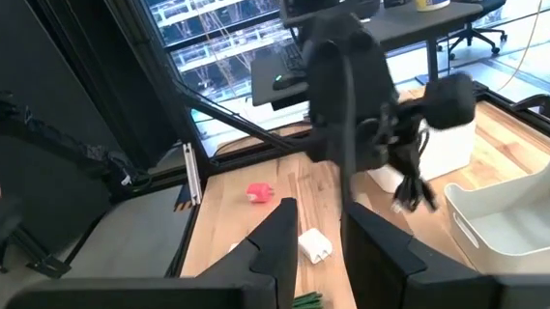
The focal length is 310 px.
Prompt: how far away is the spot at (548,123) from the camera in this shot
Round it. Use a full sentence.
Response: The spot at (548,123) is at a depth of 2 ft.

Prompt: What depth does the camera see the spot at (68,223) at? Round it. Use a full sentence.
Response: Seen from the camera, the spot at (68,223) lies at a depth of 8 ft.

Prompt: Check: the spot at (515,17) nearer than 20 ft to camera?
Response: Yes

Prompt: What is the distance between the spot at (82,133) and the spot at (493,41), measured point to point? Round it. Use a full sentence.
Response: As the crow flies, the spot at (82,133) to the spot at (493,41) is 13 ft.

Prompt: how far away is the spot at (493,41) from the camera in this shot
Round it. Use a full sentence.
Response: The spot at (493,41) appears at a camera distance of 11 ft.

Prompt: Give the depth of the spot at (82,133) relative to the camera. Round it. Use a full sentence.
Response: In this image, the depth of the spot at (82,133) is roughly 8 ft.

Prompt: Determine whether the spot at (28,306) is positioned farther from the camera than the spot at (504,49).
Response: No

